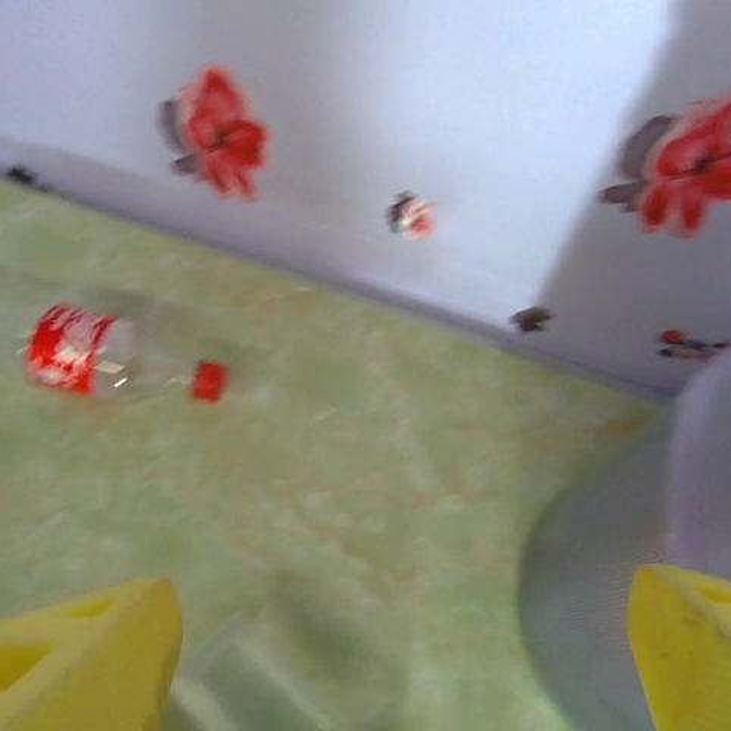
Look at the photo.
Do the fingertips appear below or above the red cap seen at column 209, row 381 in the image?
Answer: Below
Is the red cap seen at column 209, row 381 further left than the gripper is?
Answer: Yes
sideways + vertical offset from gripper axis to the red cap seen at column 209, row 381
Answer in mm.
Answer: Left by 135 mm, then down by 117 mm
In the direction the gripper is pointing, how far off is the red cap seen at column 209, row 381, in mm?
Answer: Around 316 mm
